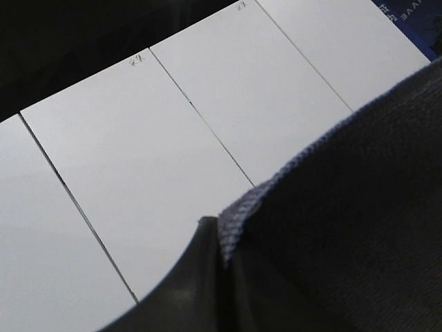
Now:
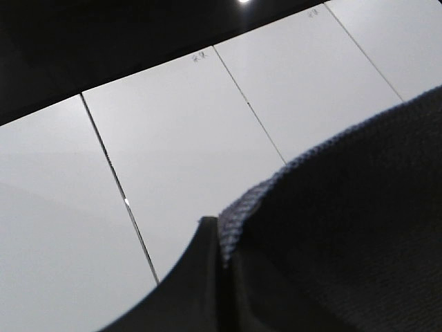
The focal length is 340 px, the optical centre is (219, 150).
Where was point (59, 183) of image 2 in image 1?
[12, 207]
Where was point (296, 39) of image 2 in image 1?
[229, 34]
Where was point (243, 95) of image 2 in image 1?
[184, 95]
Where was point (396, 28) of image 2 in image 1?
[318, 15]
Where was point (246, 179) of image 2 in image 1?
[197, 177]
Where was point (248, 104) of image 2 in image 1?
[191, 103]
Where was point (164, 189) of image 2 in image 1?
[119, 197]
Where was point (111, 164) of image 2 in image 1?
[62, 181]
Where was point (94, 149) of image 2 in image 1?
[42, 168]
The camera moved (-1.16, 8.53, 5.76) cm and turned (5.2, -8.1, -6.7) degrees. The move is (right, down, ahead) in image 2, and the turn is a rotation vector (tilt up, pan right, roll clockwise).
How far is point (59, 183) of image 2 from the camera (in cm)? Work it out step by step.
In image 1: (12, 207)
Lens distortion: small
Without the rotation = (12, 207) rotated by (-5.2, 8.1, 6.7) degrees = (64, 213)
Parallax in y = 213 - 183 = 30 px
Pixels from centre = 213 - 150 = 63 px
Depth = (focal length * move down - pixels from centre * move ahead) / parallax = (340 * 8.53 - 63 * 5.76) / 30 = (2900.2 - 362.88) / 30 = 2537.32 / 30 = 84.6 cm
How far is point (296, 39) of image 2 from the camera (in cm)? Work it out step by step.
In image 1: (229, 34)
Lens distortion: small
Without the rotation = (229, 34) rotated by (-5.2, 8.1, 6.7) degrees = (288, 71)
Parallax in y = 71 - 39 = 32 px
Pixels from centre = 71 - 150 = -79 px
Depth = (focal length * move down - pixels from centre * move ahead) / parallax = (340 * 8.53 - (-79) * 5.76) / 32 = (2900.2 - (-455.04)) / 32 = 3355.24 / 32 = 104.9 cm
